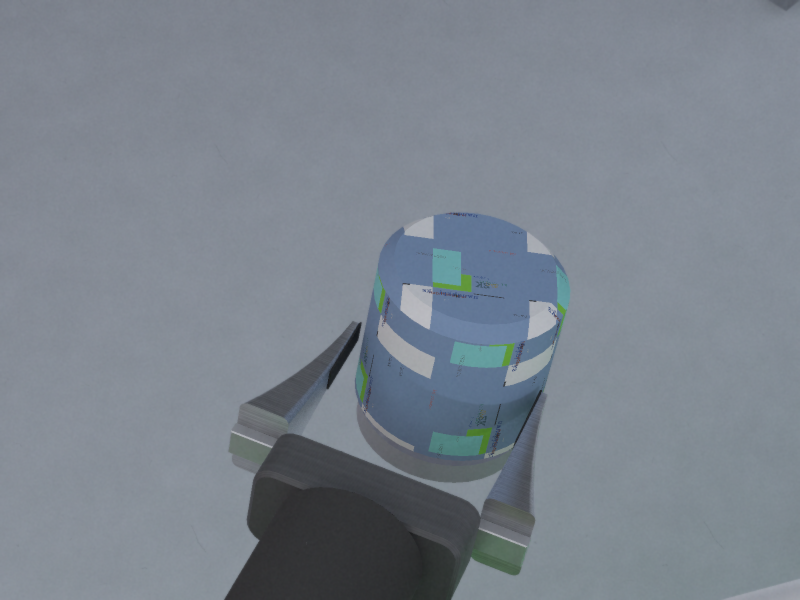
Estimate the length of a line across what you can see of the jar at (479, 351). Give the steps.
Real span ~ 8.2 cm
Edges: (365, 328), (550, 366)
Apparent span = sqrt((550 - 365)**2 + (366 - 328)**2) = 189 px
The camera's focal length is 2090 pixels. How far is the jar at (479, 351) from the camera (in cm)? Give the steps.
Depth = focal length * real span / apparent span = 2090 * 8.2 / 189 = 90.7 cm
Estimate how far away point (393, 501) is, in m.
0.83
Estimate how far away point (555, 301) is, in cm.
89.4
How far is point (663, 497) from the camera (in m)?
2.08
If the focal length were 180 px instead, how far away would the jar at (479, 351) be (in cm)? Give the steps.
Depth = focal length * real span / apparent span = 180 * 8.2 / 189 = 7.8 cm
